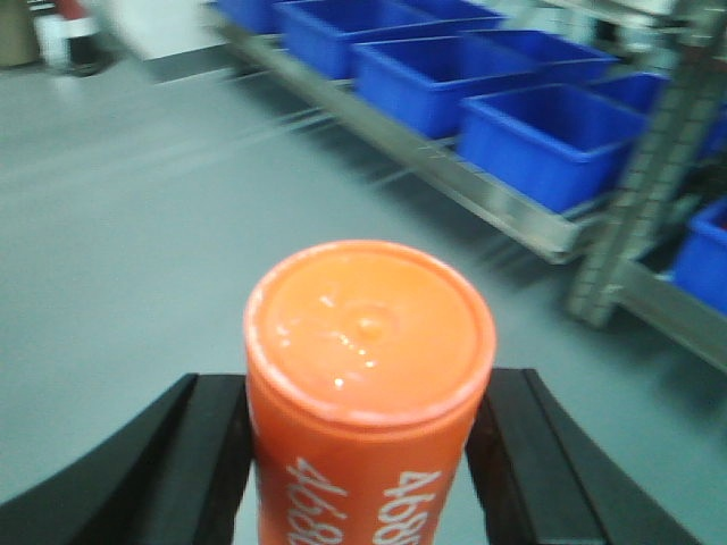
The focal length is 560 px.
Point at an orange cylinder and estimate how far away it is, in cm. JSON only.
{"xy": [369, 340], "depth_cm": 10.3}
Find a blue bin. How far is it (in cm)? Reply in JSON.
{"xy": [415, 87], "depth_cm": 154.3}
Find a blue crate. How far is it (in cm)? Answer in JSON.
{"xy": [551, 156], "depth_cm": 131.5}
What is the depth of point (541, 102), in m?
1.712
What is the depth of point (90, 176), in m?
1.914
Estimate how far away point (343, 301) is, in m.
0.111
